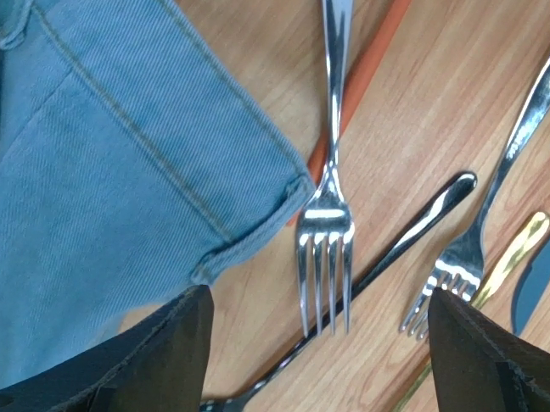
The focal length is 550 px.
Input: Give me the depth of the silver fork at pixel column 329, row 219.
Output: I'd say 25.3 centimetres.
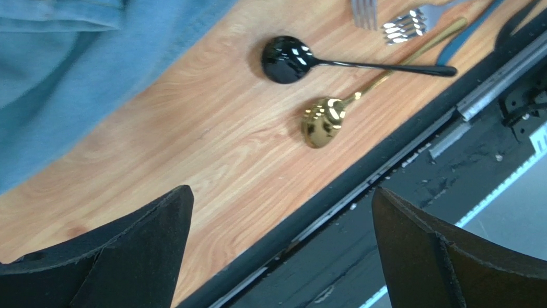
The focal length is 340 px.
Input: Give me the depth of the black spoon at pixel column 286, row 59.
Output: I'd say 27.1 centimetres.
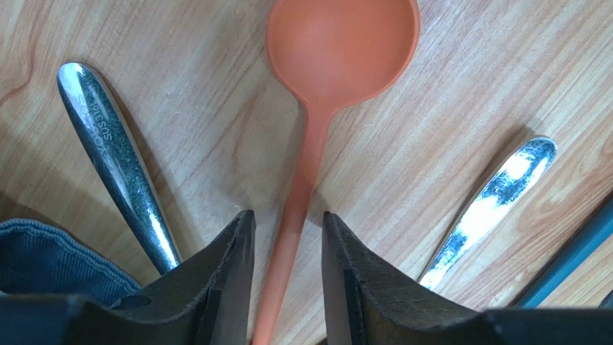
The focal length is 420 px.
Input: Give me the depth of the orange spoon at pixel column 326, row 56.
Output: I'd say 12.3 centimetres.
